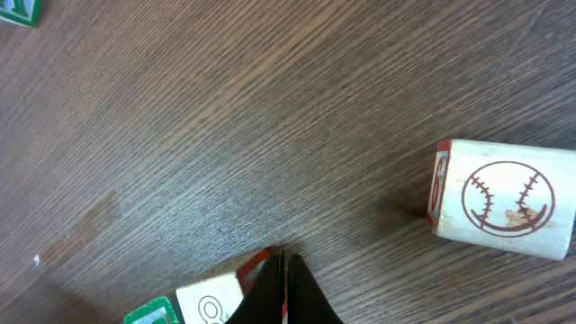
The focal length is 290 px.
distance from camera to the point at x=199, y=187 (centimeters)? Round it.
About 15 centimetres
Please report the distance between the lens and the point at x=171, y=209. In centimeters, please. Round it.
About 15 centimetres
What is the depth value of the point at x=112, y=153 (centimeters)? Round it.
About 17 centimetres
